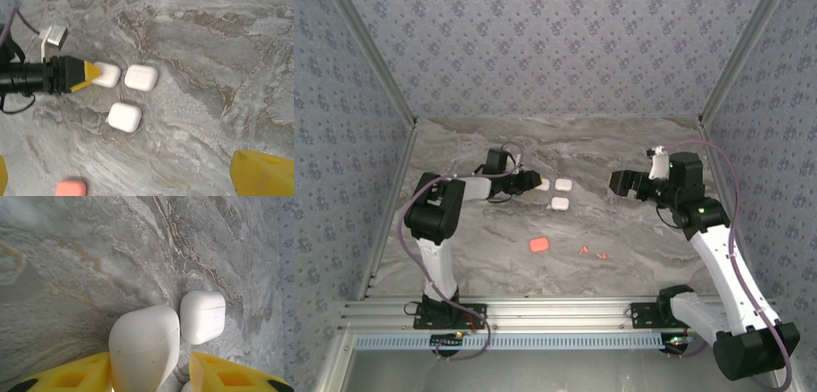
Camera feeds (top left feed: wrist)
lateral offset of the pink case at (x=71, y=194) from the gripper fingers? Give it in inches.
2.9 inches to the left
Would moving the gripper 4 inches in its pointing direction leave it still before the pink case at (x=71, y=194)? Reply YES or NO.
YES
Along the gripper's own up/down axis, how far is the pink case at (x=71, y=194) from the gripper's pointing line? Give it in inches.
10.5 inches down
